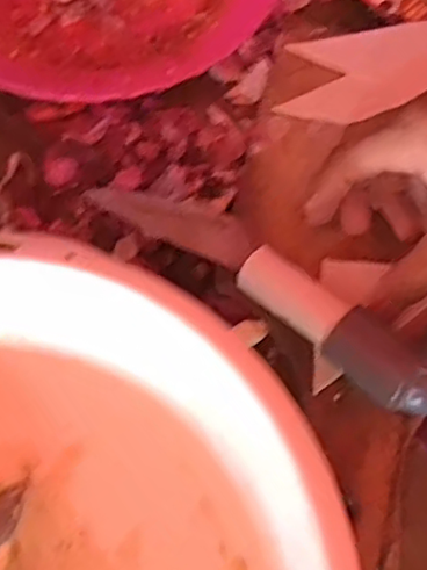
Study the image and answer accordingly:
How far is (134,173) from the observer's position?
0.39 meters

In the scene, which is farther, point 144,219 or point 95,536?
point 144,219

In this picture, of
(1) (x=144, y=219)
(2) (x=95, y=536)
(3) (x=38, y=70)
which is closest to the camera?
(2) (x=95, y=536)

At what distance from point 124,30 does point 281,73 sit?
105 mm

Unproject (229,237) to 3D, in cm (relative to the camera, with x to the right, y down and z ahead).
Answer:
(0.8, -2.4, 35.2)

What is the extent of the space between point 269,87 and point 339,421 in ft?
0.64

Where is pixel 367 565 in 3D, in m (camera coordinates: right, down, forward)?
(0.062, 0.112, 0.302)

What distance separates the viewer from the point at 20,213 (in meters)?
0.38

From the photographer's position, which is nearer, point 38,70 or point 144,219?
point 144,219

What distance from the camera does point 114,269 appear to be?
0.26m

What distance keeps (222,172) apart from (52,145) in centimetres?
9.8

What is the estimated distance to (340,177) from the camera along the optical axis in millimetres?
322

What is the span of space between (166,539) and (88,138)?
8.39 inches

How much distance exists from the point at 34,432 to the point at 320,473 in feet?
0.49

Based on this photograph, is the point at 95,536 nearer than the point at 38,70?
Yes

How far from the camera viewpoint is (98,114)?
1.361 feet

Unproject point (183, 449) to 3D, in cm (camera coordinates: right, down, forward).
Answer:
(-1.2, 6.8, 30.9)

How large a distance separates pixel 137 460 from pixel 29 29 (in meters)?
0.28

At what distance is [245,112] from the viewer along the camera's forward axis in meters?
0.41

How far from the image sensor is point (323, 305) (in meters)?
0.32

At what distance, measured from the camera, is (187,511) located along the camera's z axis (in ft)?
1.01

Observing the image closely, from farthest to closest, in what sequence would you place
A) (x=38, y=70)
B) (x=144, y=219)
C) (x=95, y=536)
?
(x=38, y=70) > (x=144, y=219) > (x=95, y=536)

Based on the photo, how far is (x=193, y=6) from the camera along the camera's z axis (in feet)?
1.44
